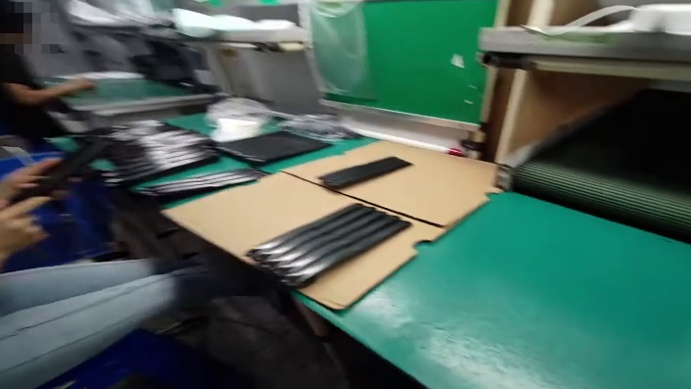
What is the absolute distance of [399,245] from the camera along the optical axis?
0.486 m

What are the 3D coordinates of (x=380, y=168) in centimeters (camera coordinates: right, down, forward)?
(8.9, -8.4, 80.4)

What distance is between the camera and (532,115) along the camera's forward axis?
0.643m

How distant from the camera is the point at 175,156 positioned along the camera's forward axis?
3.452ft

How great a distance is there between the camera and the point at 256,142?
1381 mm

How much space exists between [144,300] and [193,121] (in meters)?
0.805

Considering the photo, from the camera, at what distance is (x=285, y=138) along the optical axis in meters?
1.406

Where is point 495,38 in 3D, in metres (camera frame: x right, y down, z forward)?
(0.234, -0.323, 0.486)

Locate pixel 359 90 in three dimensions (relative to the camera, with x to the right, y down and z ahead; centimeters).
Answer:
(4.9, -39.4, 97.8)

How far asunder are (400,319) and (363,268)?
11.5 centimetres

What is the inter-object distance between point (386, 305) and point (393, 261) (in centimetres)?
9.0

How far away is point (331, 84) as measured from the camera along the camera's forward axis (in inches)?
41.55

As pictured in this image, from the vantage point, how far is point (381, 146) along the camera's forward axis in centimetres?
94.9

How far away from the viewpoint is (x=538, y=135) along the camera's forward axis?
0.656 m

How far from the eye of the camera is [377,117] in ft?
3.285

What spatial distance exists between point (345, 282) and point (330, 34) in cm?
86.6
